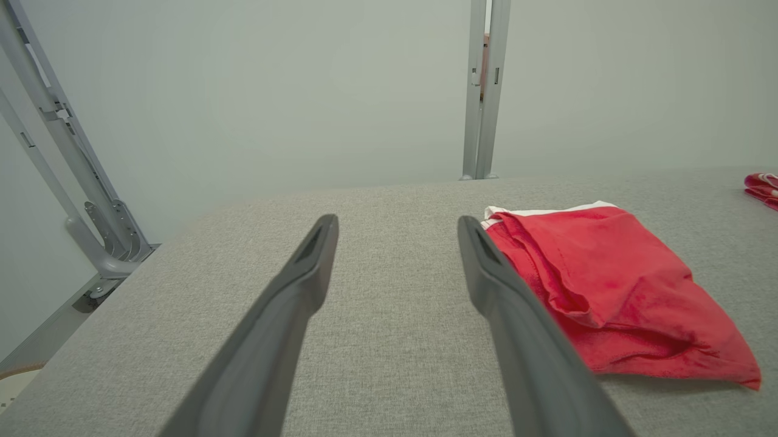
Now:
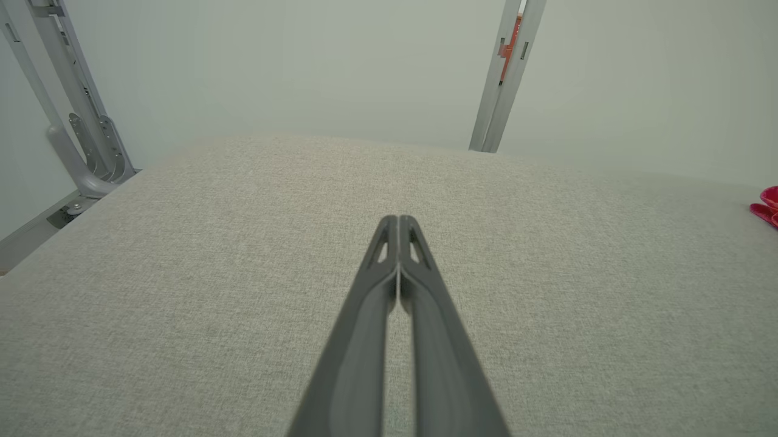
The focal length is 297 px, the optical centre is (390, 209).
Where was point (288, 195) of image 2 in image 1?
[287, 259]
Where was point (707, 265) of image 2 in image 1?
[707, 263]
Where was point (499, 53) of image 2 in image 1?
[473, 82]
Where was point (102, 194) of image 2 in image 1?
[121, 275]
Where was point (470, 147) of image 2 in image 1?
[464, 173]
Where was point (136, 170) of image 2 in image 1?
[151, 245]
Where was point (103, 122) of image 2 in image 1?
[116, 206]
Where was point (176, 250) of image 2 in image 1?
[187, 331]
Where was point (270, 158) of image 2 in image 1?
[268, 223]
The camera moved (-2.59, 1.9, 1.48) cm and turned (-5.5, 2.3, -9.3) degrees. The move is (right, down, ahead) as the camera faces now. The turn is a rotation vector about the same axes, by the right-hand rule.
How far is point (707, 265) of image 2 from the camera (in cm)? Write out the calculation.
Same point in image 1: (707, 263)
Lens distortion: too large to triangulate
Depth ≈ 27.7 cm
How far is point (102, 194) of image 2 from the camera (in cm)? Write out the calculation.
Same point in image 1: (121, 275)
Lens distortion: too large to triangulate
Depth ≈ 76.7 cm
